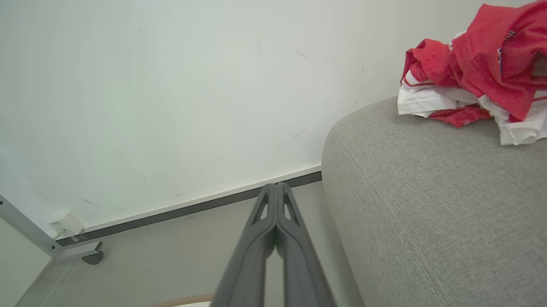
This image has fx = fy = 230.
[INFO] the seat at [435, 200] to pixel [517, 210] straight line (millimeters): 58
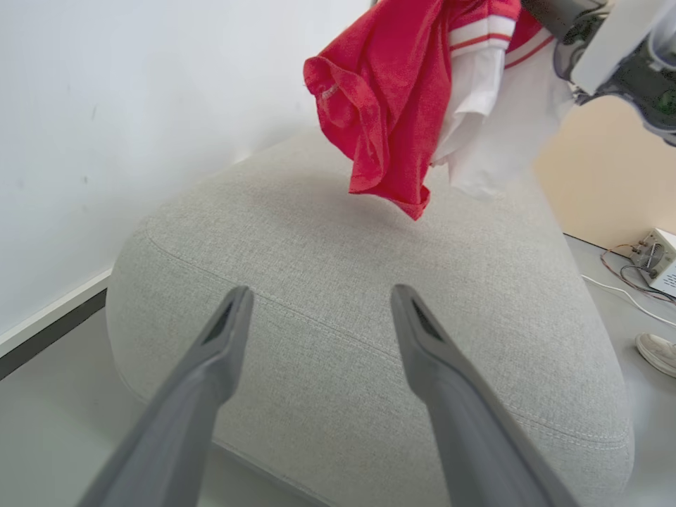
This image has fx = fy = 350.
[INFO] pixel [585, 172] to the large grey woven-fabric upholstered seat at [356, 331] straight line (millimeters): 1397
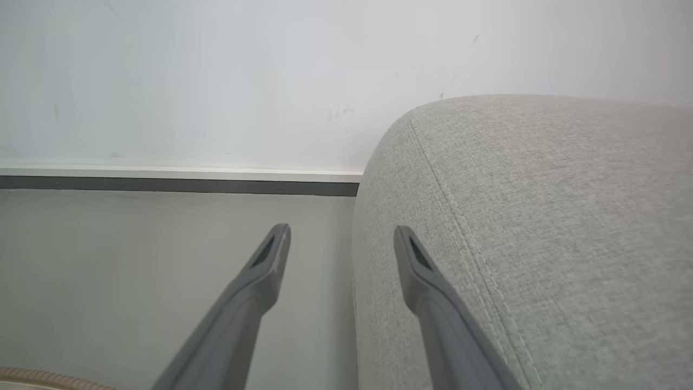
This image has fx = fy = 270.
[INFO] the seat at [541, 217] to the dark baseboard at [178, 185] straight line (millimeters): 655
